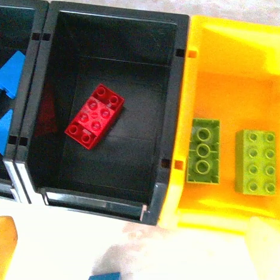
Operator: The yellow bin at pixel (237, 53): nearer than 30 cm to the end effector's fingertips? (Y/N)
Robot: Y
